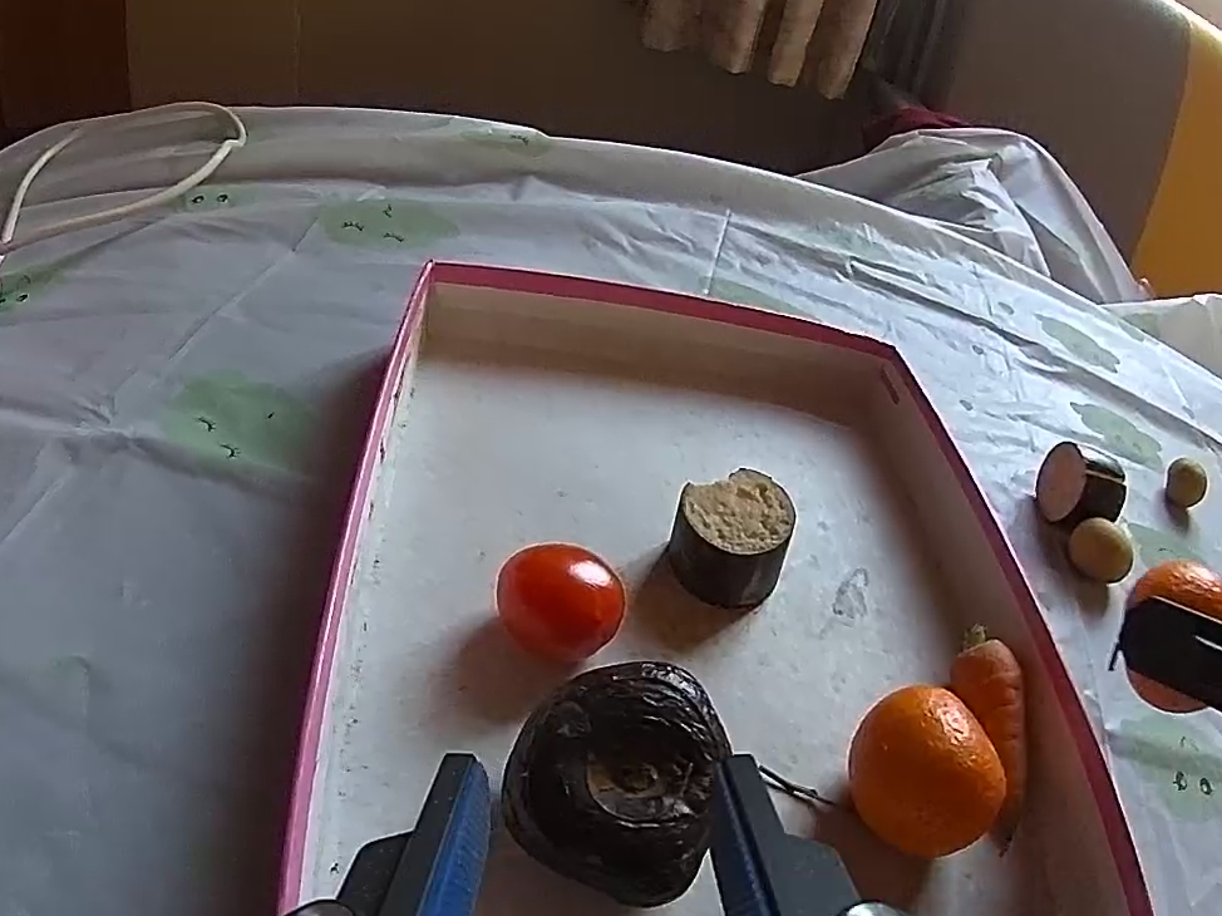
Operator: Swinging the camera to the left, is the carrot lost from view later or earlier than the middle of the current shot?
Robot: earlier
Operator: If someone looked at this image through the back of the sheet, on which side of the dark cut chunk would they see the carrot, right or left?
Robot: left
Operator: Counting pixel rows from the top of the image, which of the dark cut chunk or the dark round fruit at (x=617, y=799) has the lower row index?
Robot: the dark cut chunk
